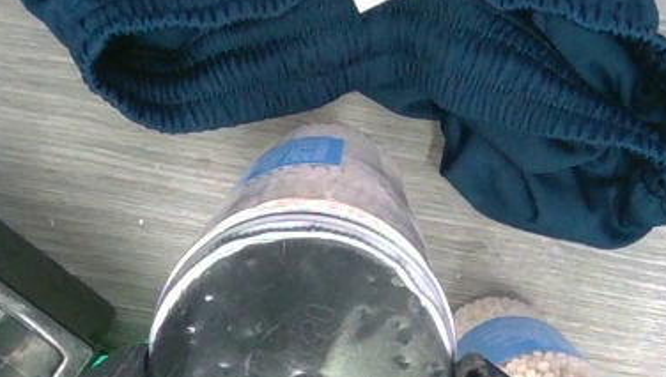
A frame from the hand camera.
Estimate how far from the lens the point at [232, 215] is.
5.7 in.
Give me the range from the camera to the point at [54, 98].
14.1 in.
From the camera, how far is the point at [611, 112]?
11.9 in.
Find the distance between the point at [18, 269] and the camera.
12.7 in.
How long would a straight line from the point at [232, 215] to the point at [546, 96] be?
7.5 in.
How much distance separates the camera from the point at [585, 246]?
14.3 in.
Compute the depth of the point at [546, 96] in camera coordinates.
11.9 in.
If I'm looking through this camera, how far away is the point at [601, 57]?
12.7 in.
